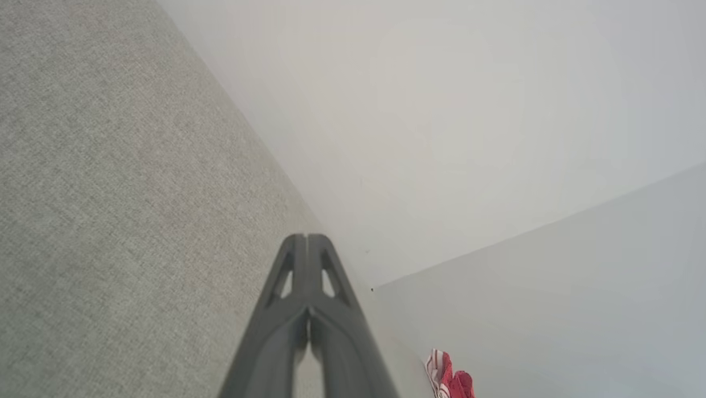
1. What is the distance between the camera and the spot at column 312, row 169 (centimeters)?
67.5 centimeters
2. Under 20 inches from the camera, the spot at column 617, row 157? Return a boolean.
false
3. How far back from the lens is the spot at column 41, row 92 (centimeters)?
17.4 centimeters
